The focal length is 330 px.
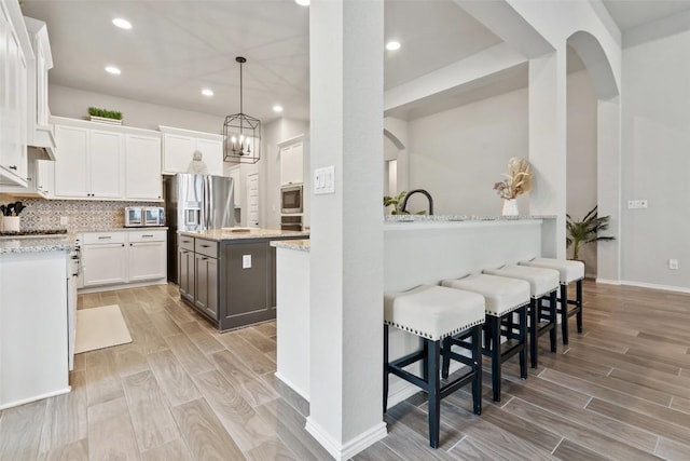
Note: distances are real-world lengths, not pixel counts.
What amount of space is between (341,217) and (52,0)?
12.4 ft

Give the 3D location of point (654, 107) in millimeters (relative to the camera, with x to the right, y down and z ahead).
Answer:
(4133, -1639, 4398)

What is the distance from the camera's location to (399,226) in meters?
1.82

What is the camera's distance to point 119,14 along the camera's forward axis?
3.28 metres

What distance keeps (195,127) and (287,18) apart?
3596 mm

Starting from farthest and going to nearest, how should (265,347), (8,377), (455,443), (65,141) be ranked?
(65,141) > (265,347) > (8,377) > (455,443)

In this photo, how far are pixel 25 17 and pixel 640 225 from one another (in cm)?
728

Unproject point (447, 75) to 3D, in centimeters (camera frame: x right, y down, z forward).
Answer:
(147, -222, 471)

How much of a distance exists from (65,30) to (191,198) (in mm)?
2405

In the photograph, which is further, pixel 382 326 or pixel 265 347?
pixel 265 347

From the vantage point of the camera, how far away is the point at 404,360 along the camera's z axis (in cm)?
184

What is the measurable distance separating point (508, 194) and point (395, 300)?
7.07 ft

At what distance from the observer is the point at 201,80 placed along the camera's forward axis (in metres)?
4.84

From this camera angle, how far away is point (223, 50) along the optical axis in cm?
401

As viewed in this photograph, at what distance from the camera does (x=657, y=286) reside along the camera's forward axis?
14.6 ft

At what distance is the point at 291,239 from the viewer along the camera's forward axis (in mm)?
3494

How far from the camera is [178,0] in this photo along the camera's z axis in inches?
122

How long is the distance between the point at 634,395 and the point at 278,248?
88.9 inches

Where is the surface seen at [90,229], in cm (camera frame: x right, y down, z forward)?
(-391, -2, 506)

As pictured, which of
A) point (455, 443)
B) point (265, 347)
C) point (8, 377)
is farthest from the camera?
point (265, 347)

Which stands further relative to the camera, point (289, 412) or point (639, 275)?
point (639, 275)

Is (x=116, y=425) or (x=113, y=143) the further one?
(x=113, y=143)

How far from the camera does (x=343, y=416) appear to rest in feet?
4.66
